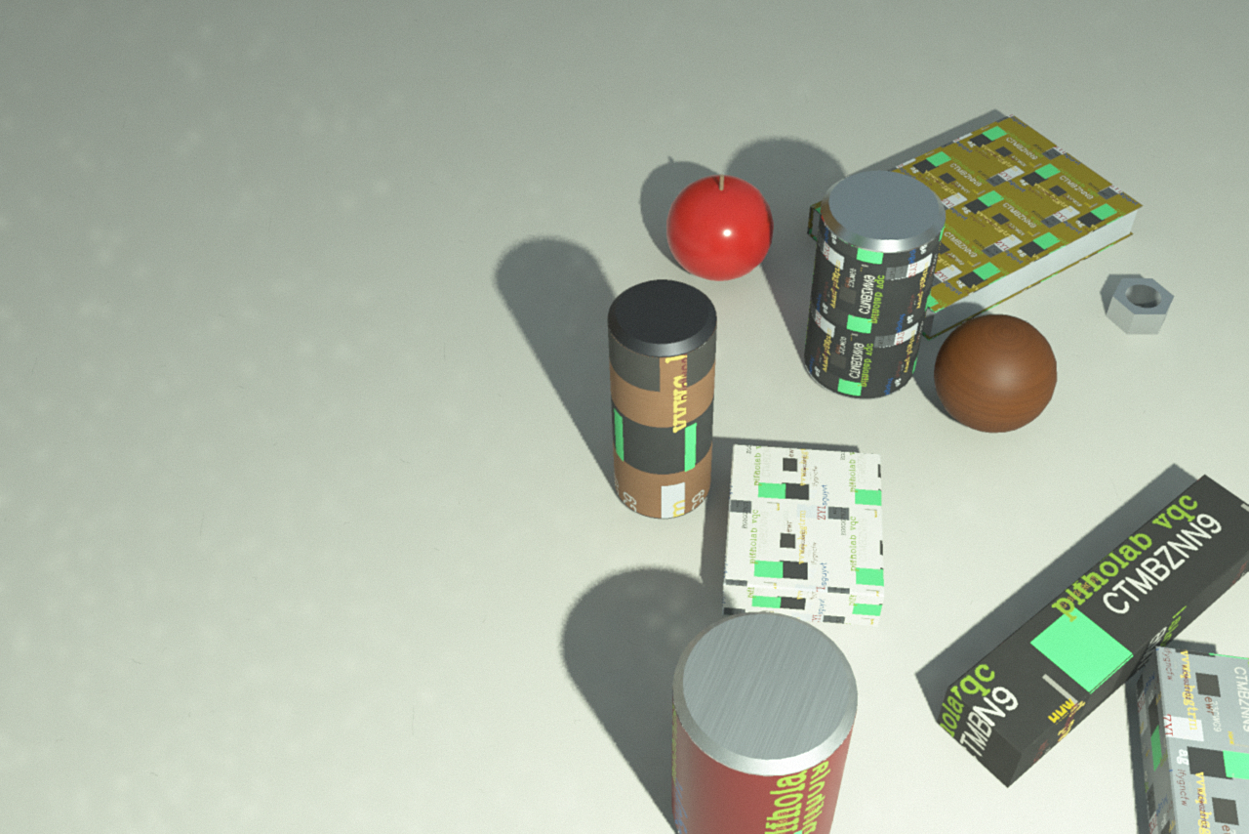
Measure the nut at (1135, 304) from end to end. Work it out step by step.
Physical size ≈ 3.2 cm
Opposite edges: (1115, 294), (1164, 318)
Apparent size = √((1164 − 1115)² + (318 − 294)²) = 55 px
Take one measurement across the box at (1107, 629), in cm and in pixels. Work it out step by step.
Physical size ≈ 5.0 cm
Opposite edges: (1069, 587), (1141, 667)
Apparent size = √((1141 − 1069)² + (667 − 587)²) = 108 px
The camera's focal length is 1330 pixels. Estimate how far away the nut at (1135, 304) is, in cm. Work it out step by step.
Depth = focal length × physical size / apparent size = 1330 × 3.2 / 55 = 77.4 cm
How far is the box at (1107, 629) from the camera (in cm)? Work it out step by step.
Depth = focal length × physical size / apparent size = 1330 × 5.0 / 108 = 61.6 cm
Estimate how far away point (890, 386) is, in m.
0.767
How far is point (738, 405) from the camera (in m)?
0.777
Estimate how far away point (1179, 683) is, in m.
0.606
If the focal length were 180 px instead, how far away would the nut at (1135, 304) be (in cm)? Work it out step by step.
Depth = focal length × physical size / apparent size = 180 × 3.2 / 55 = 10.5 cm
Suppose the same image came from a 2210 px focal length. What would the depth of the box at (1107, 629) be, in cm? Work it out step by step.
Depth = focal length × physical size / apparent size = 2210 × 5.0 / 108 = 102.3 cm
